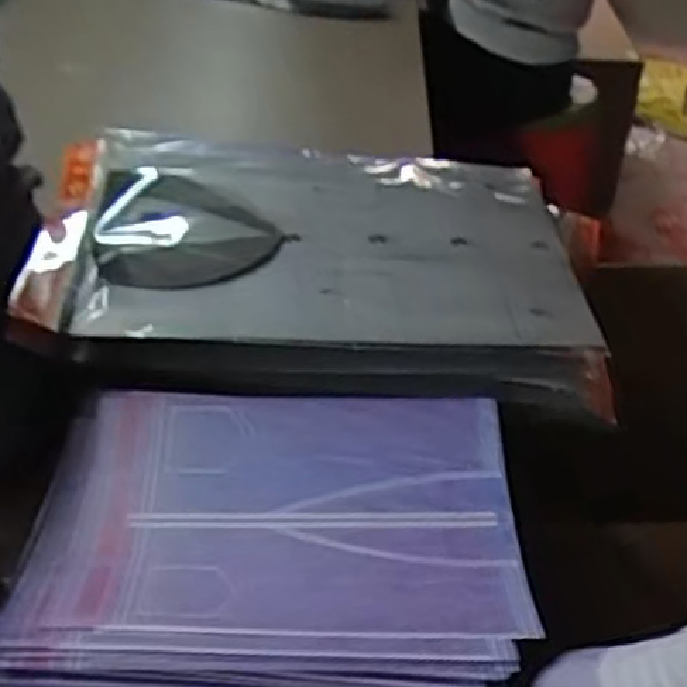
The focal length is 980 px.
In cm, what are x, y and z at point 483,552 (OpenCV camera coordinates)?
(8.9, 13.3, 61.1)

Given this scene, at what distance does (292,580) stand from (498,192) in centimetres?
45.3

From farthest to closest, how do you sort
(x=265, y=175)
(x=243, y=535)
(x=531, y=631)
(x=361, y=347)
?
(x=265, y=175) > (x=361, y=347) > (x=243, y=535) > (x=531, y=631)

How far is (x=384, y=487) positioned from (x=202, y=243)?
0.810 ft

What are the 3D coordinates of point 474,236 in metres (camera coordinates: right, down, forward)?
(0.112, -0.091, 0.829)

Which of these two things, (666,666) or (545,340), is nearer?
(666,666)

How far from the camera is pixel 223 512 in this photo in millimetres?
638

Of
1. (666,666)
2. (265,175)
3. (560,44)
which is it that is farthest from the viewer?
(560,44)

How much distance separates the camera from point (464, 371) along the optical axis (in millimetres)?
723

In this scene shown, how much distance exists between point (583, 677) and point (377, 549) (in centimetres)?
17.4

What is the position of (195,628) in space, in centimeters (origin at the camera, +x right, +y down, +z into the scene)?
(-8.1, 15.7, 53.4)

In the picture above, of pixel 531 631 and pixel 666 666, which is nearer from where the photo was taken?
pixel 666 666

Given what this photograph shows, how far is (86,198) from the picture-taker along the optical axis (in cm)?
86.8

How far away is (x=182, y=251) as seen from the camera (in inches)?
29.90

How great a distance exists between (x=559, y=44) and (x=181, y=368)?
4.819 feet

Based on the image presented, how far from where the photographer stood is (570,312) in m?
0.73

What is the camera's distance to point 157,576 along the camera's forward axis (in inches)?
22.91

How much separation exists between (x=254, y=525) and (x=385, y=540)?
0.281ft

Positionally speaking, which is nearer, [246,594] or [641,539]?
[246,594]

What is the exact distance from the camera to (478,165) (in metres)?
0.93

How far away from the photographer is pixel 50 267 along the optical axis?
78.7 centimetres

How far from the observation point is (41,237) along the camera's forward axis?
800 mm

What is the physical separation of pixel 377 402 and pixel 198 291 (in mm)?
164
